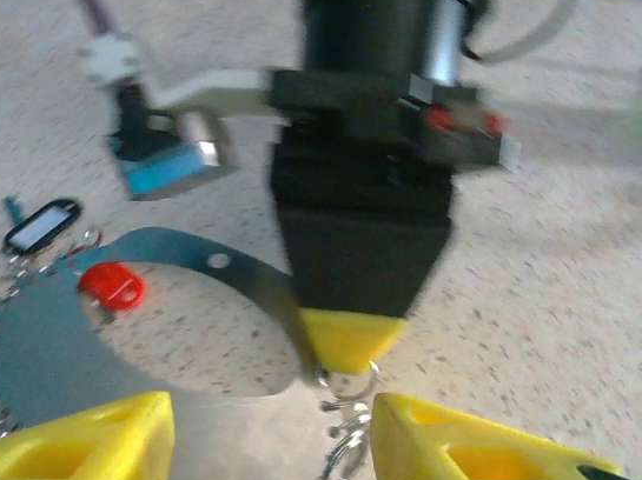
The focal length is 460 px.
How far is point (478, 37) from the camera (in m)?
0.411
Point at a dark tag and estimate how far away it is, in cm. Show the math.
Pixel: (42, 225)
Edges: (8, 252), (79, 202)
Span in pixels = √((79 − 8)² + (252 − 202)²) = 87 px
True span ≈ 4.7 cm
Distance = focal length × true span ÷ span in pixels = 460 × 4.7 ÷ 87 = 24.9 cm
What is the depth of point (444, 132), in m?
0.120
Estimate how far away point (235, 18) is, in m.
0.425
